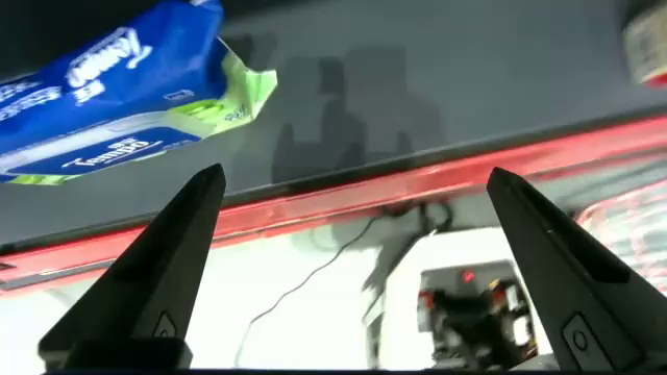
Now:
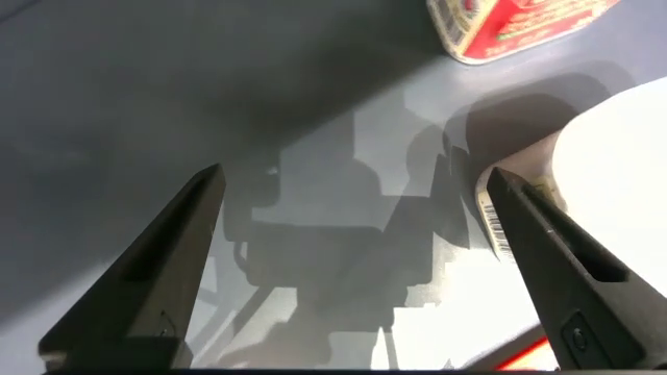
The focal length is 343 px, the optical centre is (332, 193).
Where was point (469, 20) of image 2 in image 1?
out of view
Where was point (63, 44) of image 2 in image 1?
out of view
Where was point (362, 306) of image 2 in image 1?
[541, 66]
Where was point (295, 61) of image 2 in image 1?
out of view
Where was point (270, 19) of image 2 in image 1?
out of view
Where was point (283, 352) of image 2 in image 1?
[482, 79]
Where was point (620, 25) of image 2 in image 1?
out of view
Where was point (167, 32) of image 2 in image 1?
out of view
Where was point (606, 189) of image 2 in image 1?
out of view
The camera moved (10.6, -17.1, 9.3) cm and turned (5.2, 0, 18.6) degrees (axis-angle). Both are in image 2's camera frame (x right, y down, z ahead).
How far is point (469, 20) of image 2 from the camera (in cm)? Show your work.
Same point in image 1: out of view, so can't triangulate
Depth ≈ 14.6 cm
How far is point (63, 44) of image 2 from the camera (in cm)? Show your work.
Same point in image 1: out of view, so can't triangulate
Depth ≈ 19.3 cm
